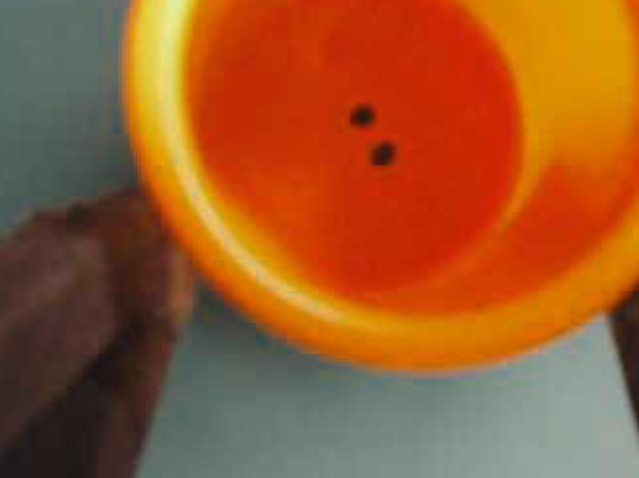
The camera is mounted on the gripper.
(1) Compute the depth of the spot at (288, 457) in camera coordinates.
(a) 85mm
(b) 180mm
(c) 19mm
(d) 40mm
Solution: b
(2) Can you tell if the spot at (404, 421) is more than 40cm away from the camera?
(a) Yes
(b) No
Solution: b
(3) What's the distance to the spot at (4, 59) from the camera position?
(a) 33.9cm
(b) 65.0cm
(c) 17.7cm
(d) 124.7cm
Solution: c
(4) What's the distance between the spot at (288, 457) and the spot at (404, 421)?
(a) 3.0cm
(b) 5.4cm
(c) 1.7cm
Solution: c
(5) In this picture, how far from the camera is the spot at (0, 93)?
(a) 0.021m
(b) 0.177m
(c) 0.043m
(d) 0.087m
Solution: b
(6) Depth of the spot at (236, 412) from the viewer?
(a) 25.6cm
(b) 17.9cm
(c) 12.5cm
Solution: b
